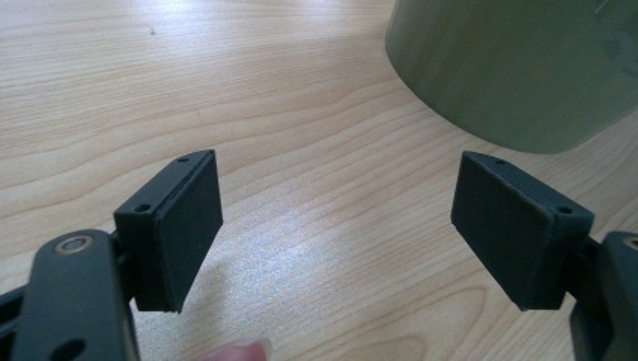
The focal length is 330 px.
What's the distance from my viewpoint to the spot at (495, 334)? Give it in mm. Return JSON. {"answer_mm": 133}
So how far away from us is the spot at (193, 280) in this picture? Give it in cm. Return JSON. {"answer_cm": 8.5}
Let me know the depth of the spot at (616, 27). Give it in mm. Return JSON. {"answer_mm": 132}
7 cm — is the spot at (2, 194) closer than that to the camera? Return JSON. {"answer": false}
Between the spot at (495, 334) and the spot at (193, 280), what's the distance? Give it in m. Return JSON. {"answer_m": 0.122}
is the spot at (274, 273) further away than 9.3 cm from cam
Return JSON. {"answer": true}
